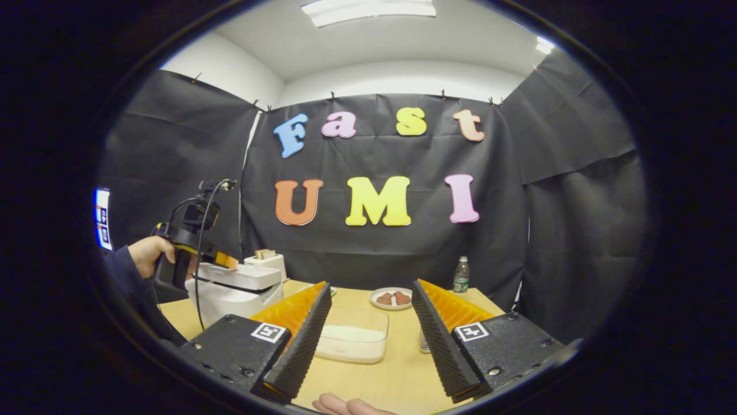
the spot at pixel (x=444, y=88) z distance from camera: 40.2 inches.
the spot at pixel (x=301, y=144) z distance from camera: 41.5 inches.
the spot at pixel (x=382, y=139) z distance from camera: 40.2 inches.
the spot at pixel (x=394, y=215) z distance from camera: 37.9 inches.
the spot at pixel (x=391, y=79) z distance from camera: 45.0 inches.
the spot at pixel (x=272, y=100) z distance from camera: 59.7 inches.
